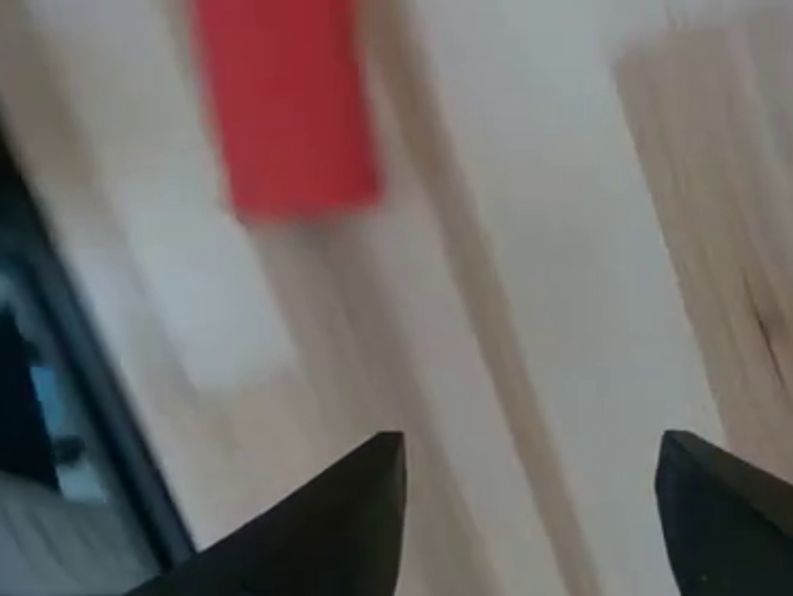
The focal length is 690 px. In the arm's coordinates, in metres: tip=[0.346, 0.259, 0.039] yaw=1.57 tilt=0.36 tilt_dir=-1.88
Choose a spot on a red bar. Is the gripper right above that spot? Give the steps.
Red bar: pixel (285, 83)
Where the gripper would land: (580, 393)
Offset right in the image ≈ -0.054 m
Offset up in the image ≈ 0.061 m
Image right, in the arm's axes = (cos(yaw), sin(yaw)) = (cos(1.57), sin(1.57)) = (0.001, 1.000)
Image up, in the arm's axes = (-sin(yaw), cos(yaw)) = (-1.000, 0.001)
Move = offset right × image right + offset up × image up = -0.054 × (0.001, 1.000) + 0.061 × (-1.000, 0.001) = (-0.061, -0.054) m
Goal = tip + move = (0.346, 0.259) + (-0.061, -0.054) = (0.285, 0.205) m
Distance to move = √((-0.061)² + (-0.054)²) = 0.081 m
Lined up (within 0.02 m)? 0.081 ≥ 0.02, so no
